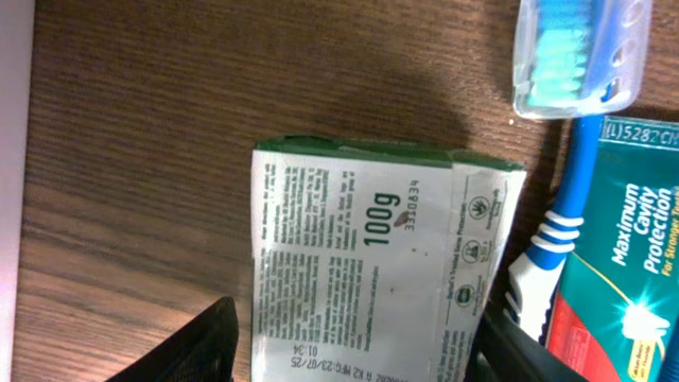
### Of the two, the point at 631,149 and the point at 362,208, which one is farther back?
the point at 631,149

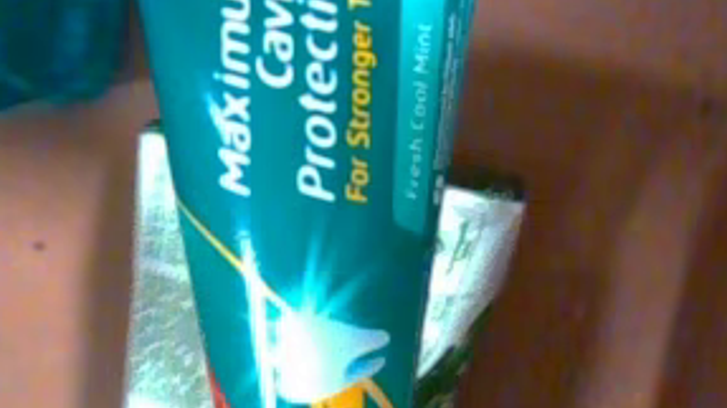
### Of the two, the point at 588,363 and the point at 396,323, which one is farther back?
the point at 588,363

